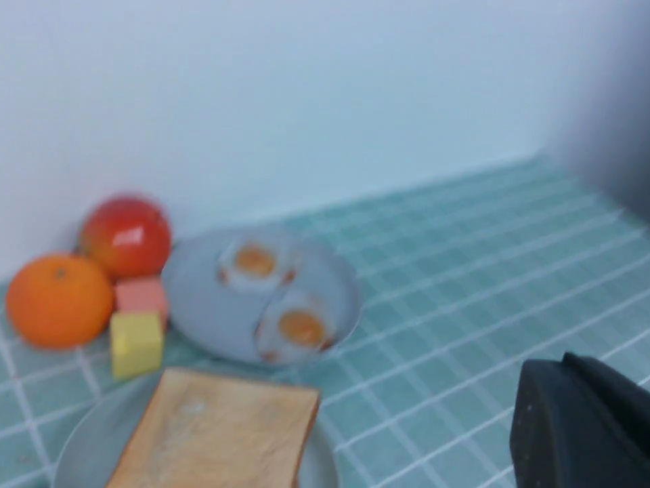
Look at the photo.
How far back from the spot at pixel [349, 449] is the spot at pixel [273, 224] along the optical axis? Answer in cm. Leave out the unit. 17.1
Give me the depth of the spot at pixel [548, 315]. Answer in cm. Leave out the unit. 70.0
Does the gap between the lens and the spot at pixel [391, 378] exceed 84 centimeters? nope
